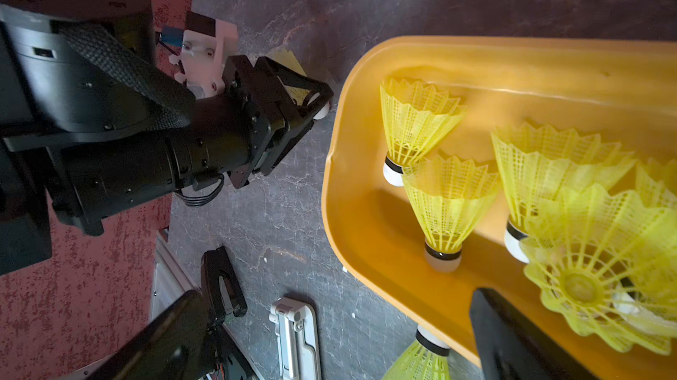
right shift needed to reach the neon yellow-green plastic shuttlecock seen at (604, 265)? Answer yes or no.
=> Yes.
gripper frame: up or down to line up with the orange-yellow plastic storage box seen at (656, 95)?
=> Up.
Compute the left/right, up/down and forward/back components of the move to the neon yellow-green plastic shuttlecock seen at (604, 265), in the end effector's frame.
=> Right 5.6 in, down 1.2 in, forward 1.8 in.
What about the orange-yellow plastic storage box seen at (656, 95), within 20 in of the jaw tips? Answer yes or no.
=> Yes.
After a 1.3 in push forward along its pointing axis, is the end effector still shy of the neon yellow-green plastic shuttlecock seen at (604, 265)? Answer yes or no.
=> Yes.
